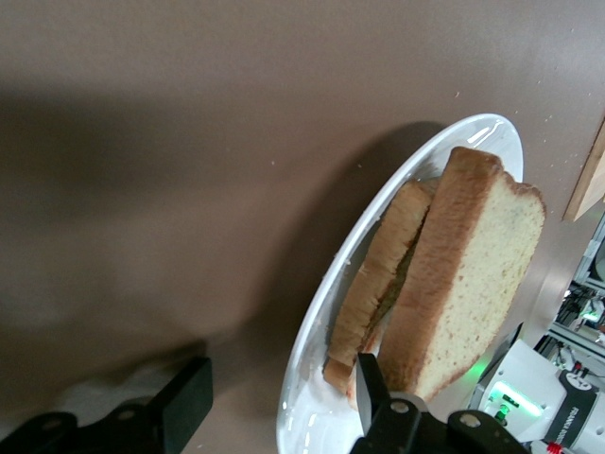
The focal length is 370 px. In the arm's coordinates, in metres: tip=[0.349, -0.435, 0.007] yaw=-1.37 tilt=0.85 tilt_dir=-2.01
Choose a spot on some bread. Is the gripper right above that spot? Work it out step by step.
Bread: at (372, 293)
Going straight down, the gripper lands at: (282, 369)
Offset right in the picture ≈ 0.042 m
Offset up in the picture ≈ 0.029 m
Picture right, in the arm's axes = (cos(yaw), sin(yaw)) = (cos(-1.37), sin(-1.37)) = (0.199, -0.980)
Picture up, in the arm's axes = (-sin(yaw), cos(yaw)) = (0.980, 0.199)
Move = offset right × picture right + offset up × picture up = 0.042 × (0.199, -0.980) + 0.029 × (0.980, 0.199) = (0.037, -0.035) m
New position = tip + move = (0.349, -0.435) + (0.037, -0.035) = (0.386, -0.470) m
Distance to move = √(0.037² + (-0.035)²) = 0.051 m
Lined up (within 0.02 m)? 0.051 ≥ 0.02, so no
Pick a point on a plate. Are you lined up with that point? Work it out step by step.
Plate: at (318, 423)
Going straight down, the gripper lands at: (282, 369)
Offset right in the picture ≈ 0.017 m
Offset up in the picture ≈ -0.057 m
Picture right, in the arm's axes = (cos(yaw), sin(yaw)) = (cos(-1.37), sin(-1.37)) = (0.199, -0.980)
Picture up, in the arm's axes = (-sin(yaw), cos(yaw)) = (0.980, 0.199)
Move = offset right × picture right + offset up × picture up = 0.017 × (0.199, -0.980) + (-0.057) × (0.980, 0.199) = (-0.052, -0.028) m
New position = tip + move = (0.349, -0.435) + (-0.052, -0.028) = (0.297, -0.463) m
Distance to move = √((-0.052)² + (-0.028)²) = 0.059 m
Lined up (within 0.02 m)? 0.059 ≥ 0.02, so no
